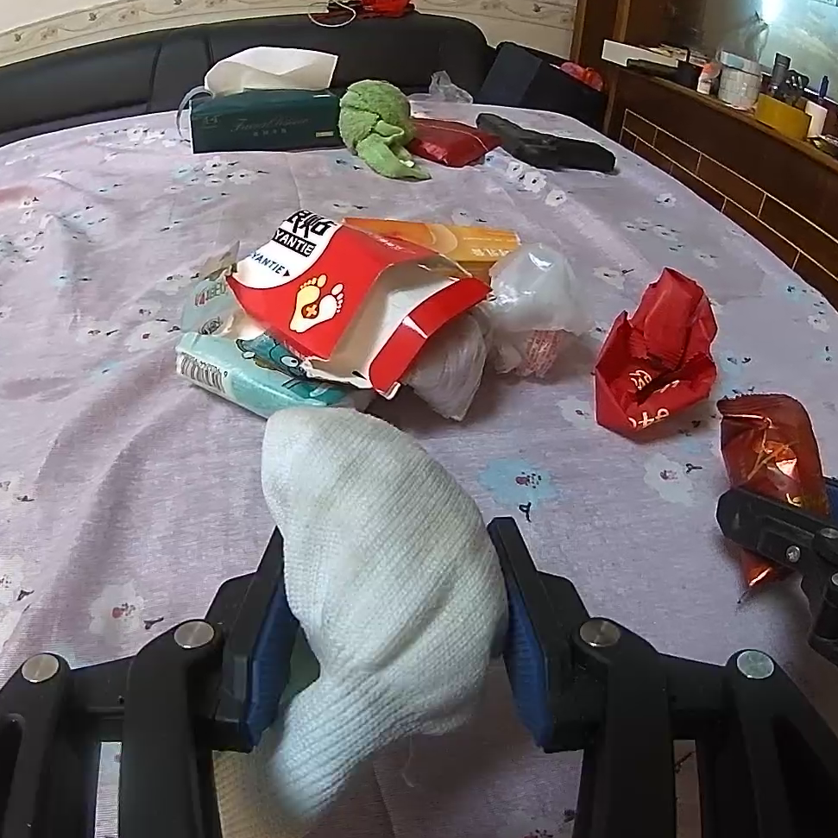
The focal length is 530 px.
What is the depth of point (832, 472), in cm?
19.8
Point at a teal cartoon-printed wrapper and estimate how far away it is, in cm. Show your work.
Location: (259, 375)
Opposite edges: (255, 412), (286, 348)
Span in the image = sqrt((286 - 255)^2 + (412 - 348)^2) = 71 px
Actual span ≈ 2.7 cm
Distance from the camera = focal length * actual span / span in the image = 530 * 2.7 / 71 = 20.2 cm
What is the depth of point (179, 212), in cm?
34.9
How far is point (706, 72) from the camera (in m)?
0.823
